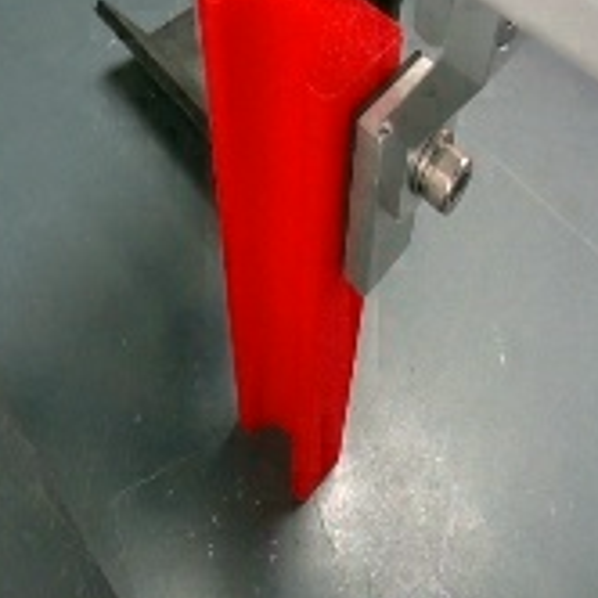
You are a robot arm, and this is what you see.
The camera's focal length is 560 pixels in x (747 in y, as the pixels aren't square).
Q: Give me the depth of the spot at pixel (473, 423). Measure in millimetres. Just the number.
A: 244
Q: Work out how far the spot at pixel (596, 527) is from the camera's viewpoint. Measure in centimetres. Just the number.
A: 22.8
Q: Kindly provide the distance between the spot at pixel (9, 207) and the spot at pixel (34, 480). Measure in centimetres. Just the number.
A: 12.3
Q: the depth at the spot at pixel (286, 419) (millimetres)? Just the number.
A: 227
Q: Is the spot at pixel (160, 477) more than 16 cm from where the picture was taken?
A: Yes
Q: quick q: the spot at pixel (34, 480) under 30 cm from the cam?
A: Yes
